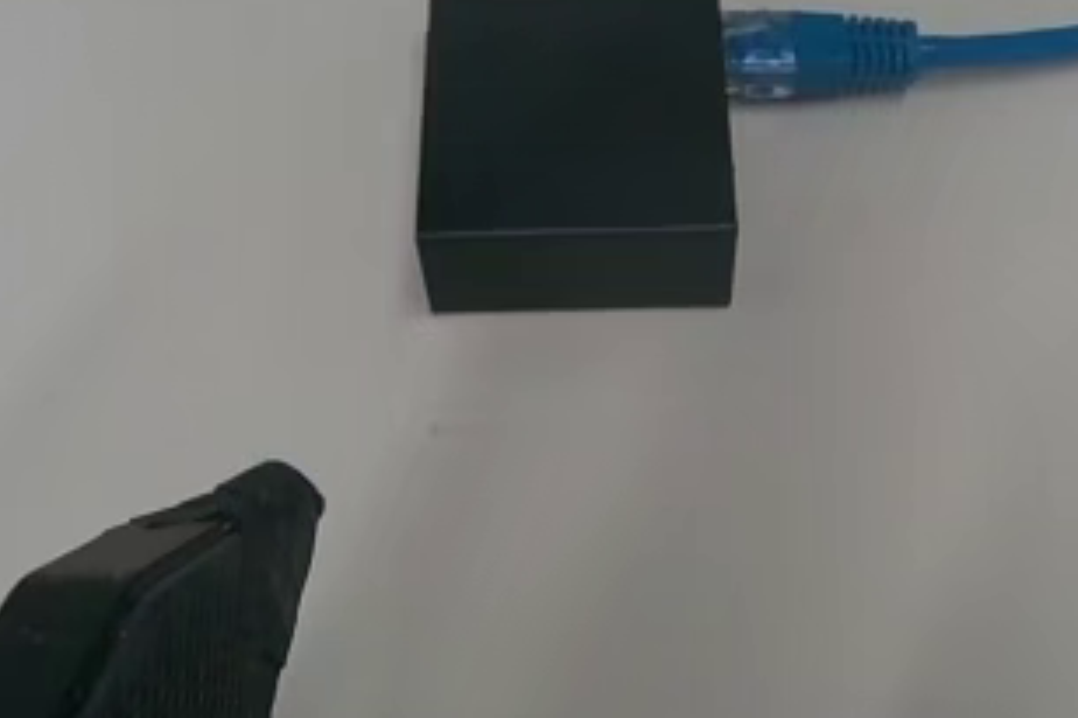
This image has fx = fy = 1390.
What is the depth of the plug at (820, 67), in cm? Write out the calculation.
True size ~ 1.3 cm
Endpoints: (820, 12), (820, 99)
Apparent size = 99 - 12 = 87 px
Depth = focal length * true size / apparent size = 1390 * 1.3 / 87 = 20.8 cm
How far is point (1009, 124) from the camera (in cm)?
21.8
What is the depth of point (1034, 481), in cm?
18.8
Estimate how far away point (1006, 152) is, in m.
0.215
